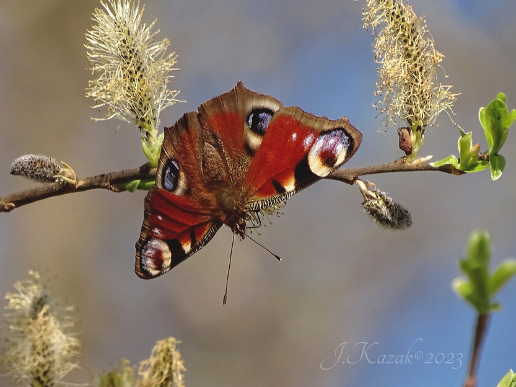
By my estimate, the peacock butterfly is 22 cm from the camera.
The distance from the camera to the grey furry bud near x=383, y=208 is 21 cm.
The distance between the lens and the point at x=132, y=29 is 23 cm.
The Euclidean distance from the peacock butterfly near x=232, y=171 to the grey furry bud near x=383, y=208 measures 3 cm.
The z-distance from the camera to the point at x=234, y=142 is 23 cm.
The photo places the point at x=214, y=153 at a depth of 22 cm.
